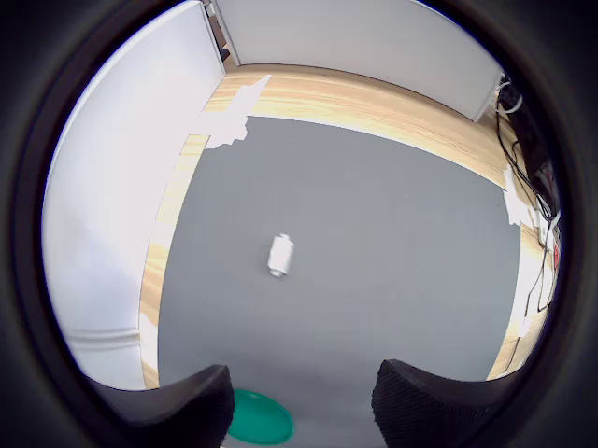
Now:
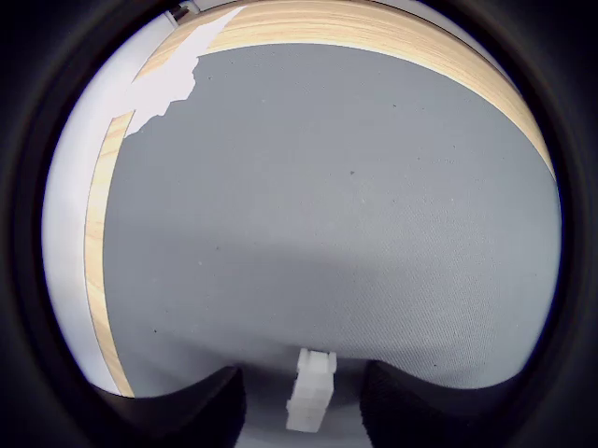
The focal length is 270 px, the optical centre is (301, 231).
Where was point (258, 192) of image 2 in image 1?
[272, 184]
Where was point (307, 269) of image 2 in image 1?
[286, 211]
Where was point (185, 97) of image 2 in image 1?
[242, 139]
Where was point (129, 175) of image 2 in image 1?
[209, 169]
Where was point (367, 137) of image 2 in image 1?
[315, 167]
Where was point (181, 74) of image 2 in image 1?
[236, 122]
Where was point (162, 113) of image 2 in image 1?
[230, 143]
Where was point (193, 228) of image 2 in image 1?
[244, 194]
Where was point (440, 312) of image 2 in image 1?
[341, 236]
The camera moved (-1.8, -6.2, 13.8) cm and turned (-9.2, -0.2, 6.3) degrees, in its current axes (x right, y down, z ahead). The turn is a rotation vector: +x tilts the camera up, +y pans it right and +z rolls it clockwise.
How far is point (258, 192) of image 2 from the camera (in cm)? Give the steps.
Same point in image 1: (272, 184)
Lens distortion: small
Corrected for the turn = (272, 184) rotated by (9.2, 0.2, -6.3) degrees = (264, 141)
Parallax in y = 141 - 192 = -51 px
Pixels from centre = 141 - 231 = -90 px
Depth = (focal length * move down - pixels from centre * move ahead) / parallax = (270 * (-6.2) - (-90) * 13.8) / (-51) = (-1674 - (-1242)) / (-51) = -432 / (-51) = 8.5 cm
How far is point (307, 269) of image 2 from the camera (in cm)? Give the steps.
Same point in image 1: (286, 211)
Lens distortion: small
Corrected for the turn = (286, 211) rotated by (9.2, 0.2, -6.3) degrees = (282, 168)
Parallax in y = 168 - 269 = -101 px
Pixels from centre = 168 - 231 = -63 px
Depth = (focal length * move down - pixels from centre * move ahead) / parallax = (270 * (-6.2) - (-63) * 13.8) / (-101) = (-1674 - (-869.4)) / (-101) = -804.6 / (-101) = 8.0 cm
